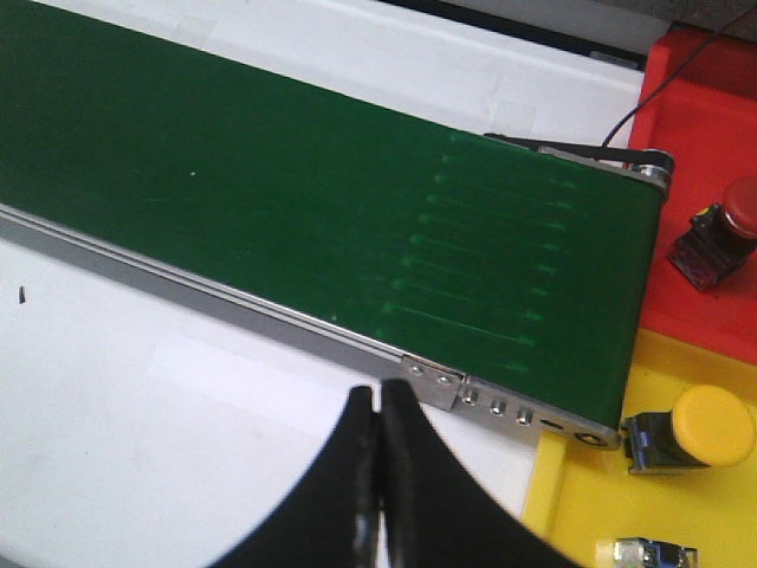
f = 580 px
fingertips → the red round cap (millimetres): 296
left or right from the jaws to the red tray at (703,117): right
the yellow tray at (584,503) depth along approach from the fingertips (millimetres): 162
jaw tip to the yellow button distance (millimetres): 221
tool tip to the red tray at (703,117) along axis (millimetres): 357
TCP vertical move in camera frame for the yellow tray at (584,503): down
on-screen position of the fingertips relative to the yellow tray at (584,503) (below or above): above
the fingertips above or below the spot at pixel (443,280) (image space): below
